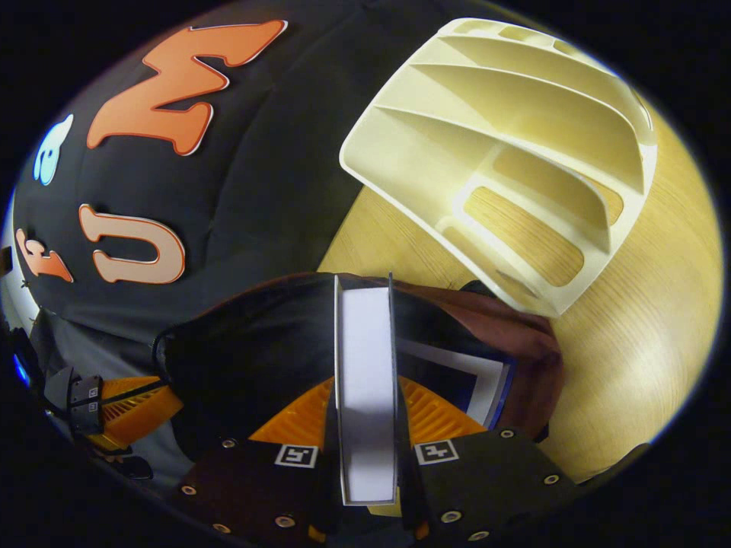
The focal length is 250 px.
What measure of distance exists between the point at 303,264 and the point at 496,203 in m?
0.474

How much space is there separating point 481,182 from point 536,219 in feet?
0.325

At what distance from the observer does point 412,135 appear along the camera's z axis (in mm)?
222

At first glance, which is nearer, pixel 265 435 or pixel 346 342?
pixel 265 435

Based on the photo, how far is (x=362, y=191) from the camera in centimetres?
54.2

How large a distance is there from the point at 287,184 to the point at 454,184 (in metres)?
0.326

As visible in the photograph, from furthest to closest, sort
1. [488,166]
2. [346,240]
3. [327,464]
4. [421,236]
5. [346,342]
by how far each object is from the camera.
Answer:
[346,240], [421,236], [488,166], [346,342], [327,464]

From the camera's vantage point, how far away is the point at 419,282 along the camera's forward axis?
35.6 centimetres

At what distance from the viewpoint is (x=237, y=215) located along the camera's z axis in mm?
432

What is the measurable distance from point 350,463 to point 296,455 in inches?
2.37

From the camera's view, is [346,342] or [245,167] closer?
[346,342]

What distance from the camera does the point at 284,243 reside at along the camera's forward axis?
1.737 feet

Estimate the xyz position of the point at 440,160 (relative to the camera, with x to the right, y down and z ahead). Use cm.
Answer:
(9.0, -15.2, 25.2)

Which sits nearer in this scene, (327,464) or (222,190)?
(327,464)

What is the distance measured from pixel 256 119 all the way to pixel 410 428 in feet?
1.614

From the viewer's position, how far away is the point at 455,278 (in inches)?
11.83

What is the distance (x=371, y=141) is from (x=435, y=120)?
3.08 inches

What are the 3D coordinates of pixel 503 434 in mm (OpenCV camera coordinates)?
(52, 67, 60)

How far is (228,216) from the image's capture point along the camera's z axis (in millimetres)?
423

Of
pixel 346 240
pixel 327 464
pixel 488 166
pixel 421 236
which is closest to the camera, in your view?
pixel 327 464

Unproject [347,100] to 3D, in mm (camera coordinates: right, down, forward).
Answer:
(-29, -376, 352)

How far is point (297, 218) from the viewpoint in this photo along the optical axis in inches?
19.99

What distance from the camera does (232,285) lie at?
0.550 m
